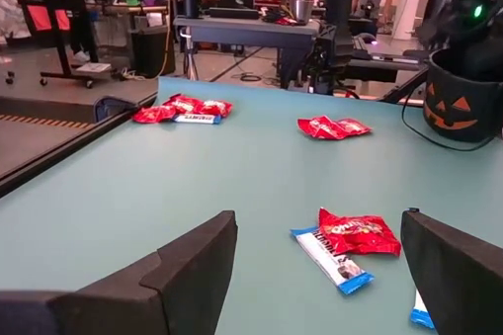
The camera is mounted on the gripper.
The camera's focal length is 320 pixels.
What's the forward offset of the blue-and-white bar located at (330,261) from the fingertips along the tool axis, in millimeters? Roughly 156 millimeters.
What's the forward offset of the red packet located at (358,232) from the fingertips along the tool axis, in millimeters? Roughly 192 millimeters.
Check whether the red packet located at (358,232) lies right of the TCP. yes
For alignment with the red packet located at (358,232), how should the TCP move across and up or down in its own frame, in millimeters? You'd move 58 millimeters right and 119 millimeters down.
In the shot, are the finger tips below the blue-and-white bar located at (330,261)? No.
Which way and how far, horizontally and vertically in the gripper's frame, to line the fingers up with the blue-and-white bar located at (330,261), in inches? Shift 1.0 inches right and 5.1 inches down.
